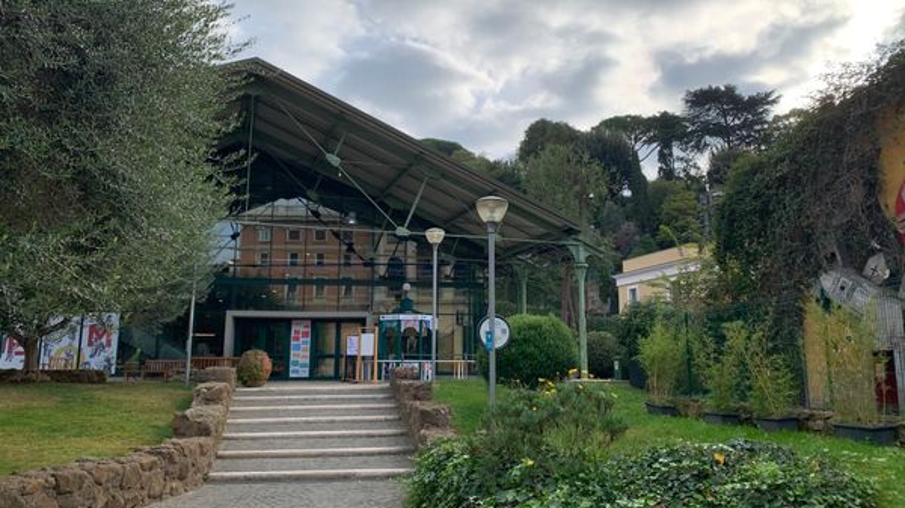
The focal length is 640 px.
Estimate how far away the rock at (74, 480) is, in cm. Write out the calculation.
Opposite edges: (56, 480), (90, 480)
True size: about 29.9 cm
Size in the image = 90 - 56 = 34 px
Depth = focal length * true size / size in the image = 640 * 29.9 / 34 = 562.8 cm
